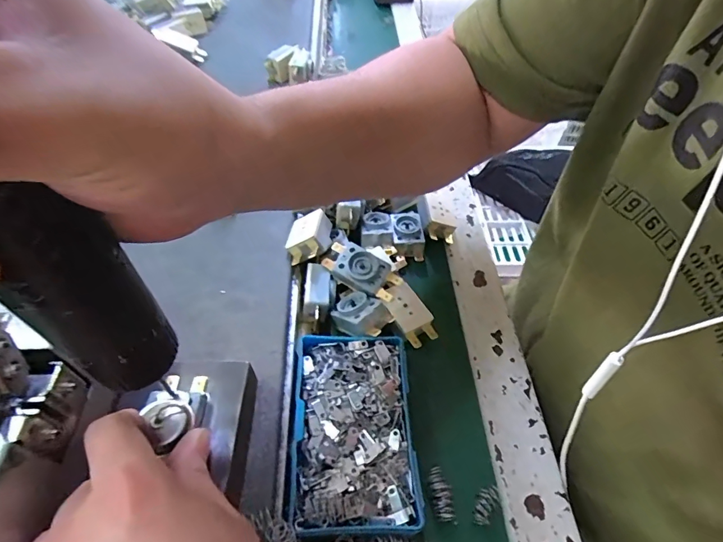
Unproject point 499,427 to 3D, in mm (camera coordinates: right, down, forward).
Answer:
(90, 102, 271)

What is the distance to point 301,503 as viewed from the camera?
225mm

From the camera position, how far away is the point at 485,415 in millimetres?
276

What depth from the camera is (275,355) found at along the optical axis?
10.58 inches

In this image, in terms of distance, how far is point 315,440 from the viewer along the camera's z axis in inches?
9.82

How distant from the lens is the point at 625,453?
24.2 centimetres

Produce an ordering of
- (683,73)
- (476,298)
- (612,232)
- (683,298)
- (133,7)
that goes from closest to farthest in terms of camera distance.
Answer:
(683,73)
(683,298)
(612,232)
(476,298)
(133,7)

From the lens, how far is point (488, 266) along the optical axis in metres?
0.355

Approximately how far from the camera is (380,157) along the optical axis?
8.07 inches

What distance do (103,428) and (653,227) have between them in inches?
10.94

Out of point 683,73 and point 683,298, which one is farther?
point 683,298

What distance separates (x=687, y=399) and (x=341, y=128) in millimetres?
216

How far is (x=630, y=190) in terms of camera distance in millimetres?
224

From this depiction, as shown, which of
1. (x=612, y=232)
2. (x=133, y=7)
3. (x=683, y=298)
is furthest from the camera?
(x=133, y=7)

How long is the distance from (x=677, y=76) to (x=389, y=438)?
9.27 inches

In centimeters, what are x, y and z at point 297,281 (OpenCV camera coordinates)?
(-4.9, 0.8, 31.5)

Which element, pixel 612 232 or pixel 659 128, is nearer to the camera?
pixel 659 128

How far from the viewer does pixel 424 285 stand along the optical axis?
13.95 inches

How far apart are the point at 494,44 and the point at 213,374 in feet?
0.822

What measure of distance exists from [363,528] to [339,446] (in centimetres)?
4.7

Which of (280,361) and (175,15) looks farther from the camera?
(175,15)

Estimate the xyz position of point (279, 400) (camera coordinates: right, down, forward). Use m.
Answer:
(-0.050, 0.078, 0.251)
